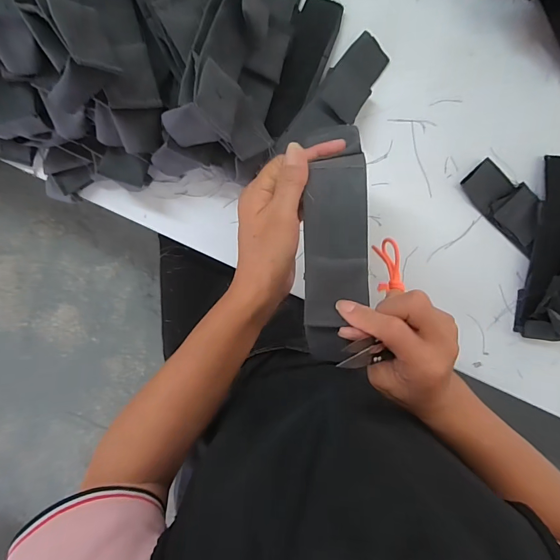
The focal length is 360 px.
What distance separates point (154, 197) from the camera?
43.4 centimetres

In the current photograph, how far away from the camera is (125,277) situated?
1.292 m

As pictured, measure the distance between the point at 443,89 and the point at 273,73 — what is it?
193 mm

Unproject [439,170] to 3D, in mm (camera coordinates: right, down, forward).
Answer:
(182, -125, 415)

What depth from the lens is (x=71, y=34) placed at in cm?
26.4

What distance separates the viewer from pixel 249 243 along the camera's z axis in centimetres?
26.2

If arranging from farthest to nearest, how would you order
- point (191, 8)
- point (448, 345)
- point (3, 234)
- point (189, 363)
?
point (3, 234) > point (191, 8) > point (189, 363) > point (448, 345)

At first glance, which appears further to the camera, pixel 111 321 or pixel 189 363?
pixel 111 321

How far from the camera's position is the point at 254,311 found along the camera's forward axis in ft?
0.880

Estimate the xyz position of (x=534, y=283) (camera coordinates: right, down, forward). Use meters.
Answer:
(0.284, 0.004, 0.407)

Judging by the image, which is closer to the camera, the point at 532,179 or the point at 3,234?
the point at 532,179

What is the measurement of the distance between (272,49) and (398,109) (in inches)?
5.98

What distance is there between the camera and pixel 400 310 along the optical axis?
0.759 ft

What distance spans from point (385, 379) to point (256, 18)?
1.069ft

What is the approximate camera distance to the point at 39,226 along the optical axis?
126.4 centimetres

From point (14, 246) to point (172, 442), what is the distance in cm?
134.5

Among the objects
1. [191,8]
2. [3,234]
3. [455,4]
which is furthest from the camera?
[3,234]

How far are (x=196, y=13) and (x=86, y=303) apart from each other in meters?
1.207

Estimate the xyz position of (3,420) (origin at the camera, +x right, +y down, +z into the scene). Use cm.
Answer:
(-108.8, 55.1, 143.5)

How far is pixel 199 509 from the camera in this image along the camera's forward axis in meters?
0.220

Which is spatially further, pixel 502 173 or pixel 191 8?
pixel 502 173

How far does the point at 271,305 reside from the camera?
0.932ft

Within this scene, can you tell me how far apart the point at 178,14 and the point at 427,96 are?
0.271 metres
